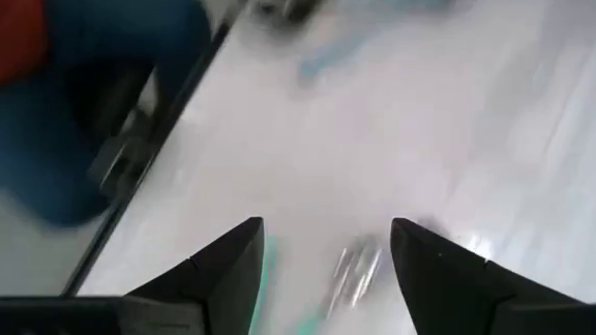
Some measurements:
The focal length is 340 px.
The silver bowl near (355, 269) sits 307 mm from the camera.
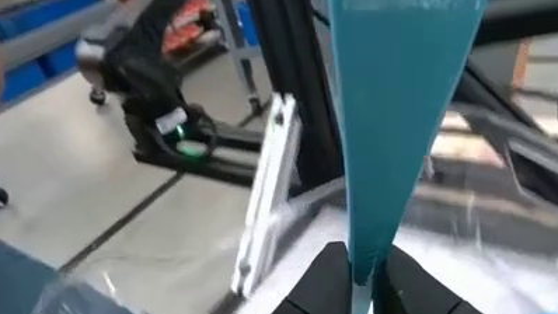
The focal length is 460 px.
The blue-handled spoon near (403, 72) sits 65 mm from the camera.
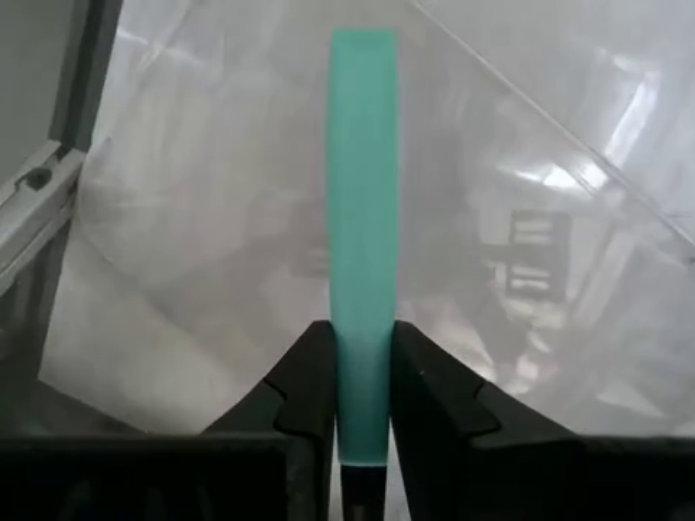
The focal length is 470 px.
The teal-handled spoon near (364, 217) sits 94 mm from the camera.
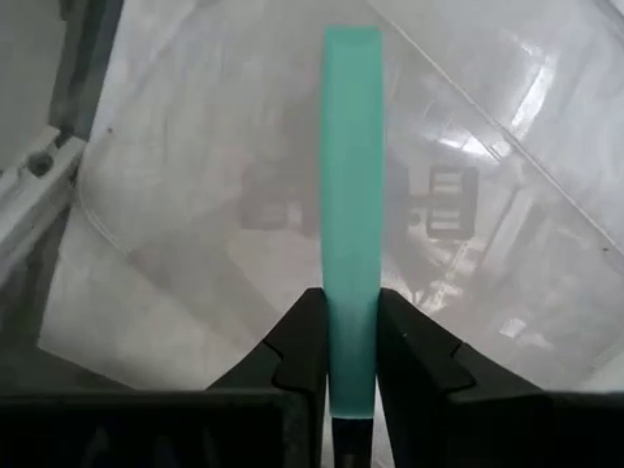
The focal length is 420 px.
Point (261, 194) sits 178 mm from the camera.
